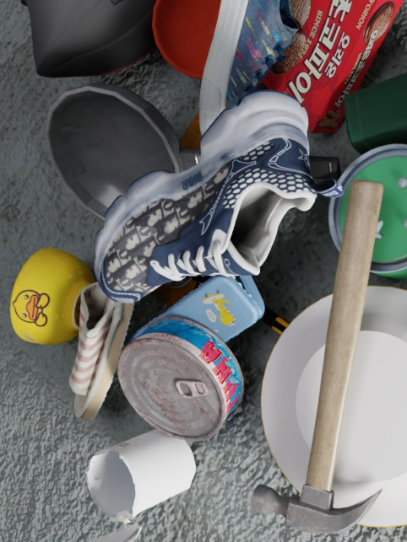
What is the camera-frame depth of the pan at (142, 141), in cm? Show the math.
Edges: (80, 200), (336, 157)
Real span parallel to the image plane ≈ 28.1 cm
Apparent span = sqrt((336 - 80)^2 + (200 - 157)^2) = 260 px
Focal length ≈ 770 px
Depth = focal length * real span / apparent span = 770 * 28.1 / 260 = 83.2 cm
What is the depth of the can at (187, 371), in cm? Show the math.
Edges: (126, 345), (221, 428)
Real span parallel to the image plane ≈ 13.3 cm
Apparent span = sqrt((221 - 126)^2 + (428 - 345)^2) = 126 px
Depth = focal length * real span / apparent span = 770 * 13.3 / 126 = 81.3 cm
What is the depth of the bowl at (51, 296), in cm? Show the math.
Edges: (63, 250), (34, 343)
Real span parallel to the image plane ≈ 11.7 cm
Apparent span = sqrt((63 - 34)^2 + (343 - 250)^2) = 97 px
Depth = focal length * real span / apparent span = 770 * 11.7 / 97 = 92.9 cm
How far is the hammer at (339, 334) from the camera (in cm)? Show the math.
Edges: (382, 184), (276, 515)
Real span parallel to the image plane ≈ 32.0 cm
Apparent span = sqrt((382 - 276)^2 + (515 - 184)^2) = 348 px
Depth = focal length * real span / apparent span = 770 * 32.0 / 348 = 70.8 cm
